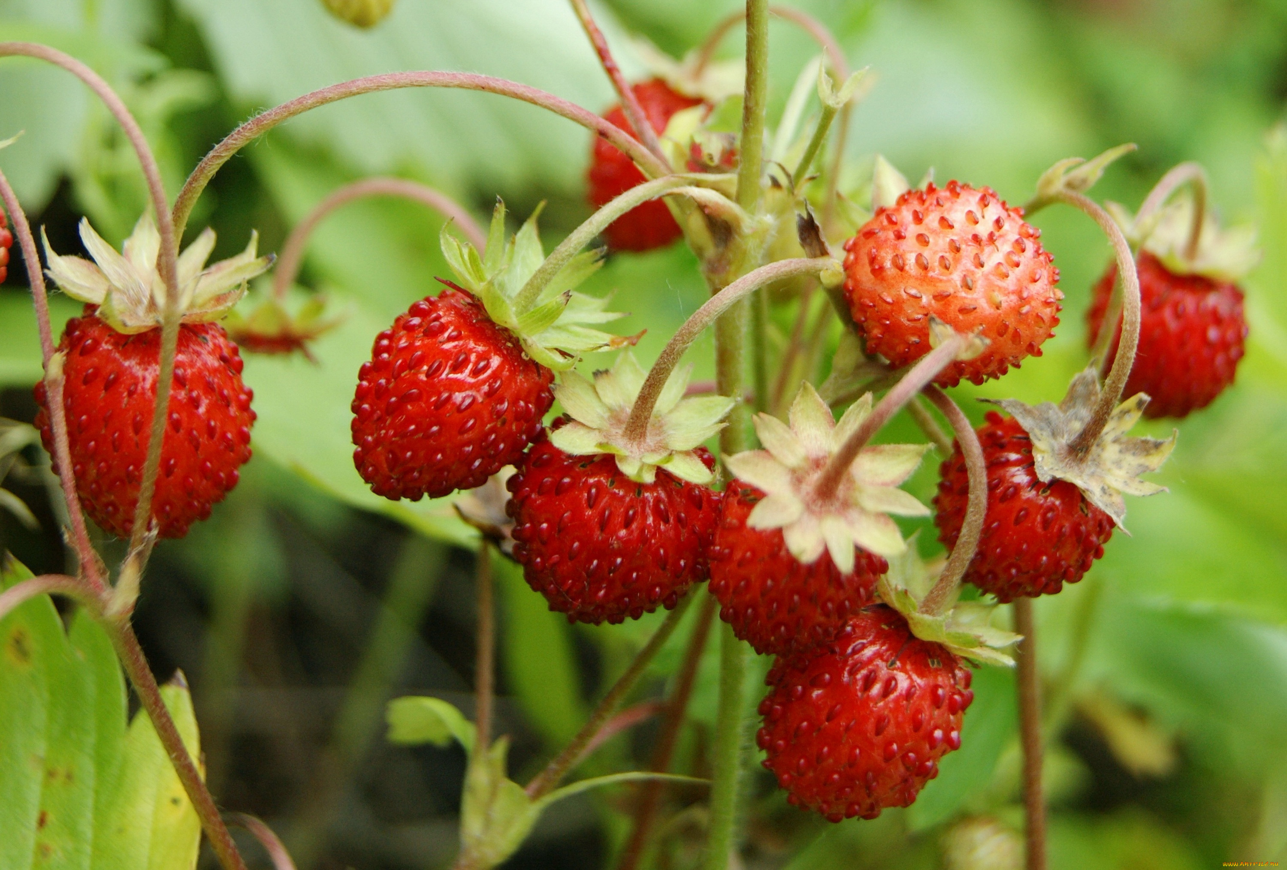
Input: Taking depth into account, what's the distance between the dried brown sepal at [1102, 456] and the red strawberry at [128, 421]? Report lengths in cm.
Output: 5.9cm.
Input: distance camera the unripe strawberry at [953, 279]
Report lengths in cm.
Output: 9.9cm.
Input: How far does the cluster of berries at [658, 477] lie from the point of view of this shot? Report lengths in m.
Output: 0.101m.
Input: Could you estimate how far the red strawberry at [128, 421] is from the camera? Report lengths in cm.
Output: 10.0cm.
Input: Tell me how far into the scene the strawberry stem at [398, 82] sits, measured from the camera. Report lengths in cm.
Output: 9.9cm.
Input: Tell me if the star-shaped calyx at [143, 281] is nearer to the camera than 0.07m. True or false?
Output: False.
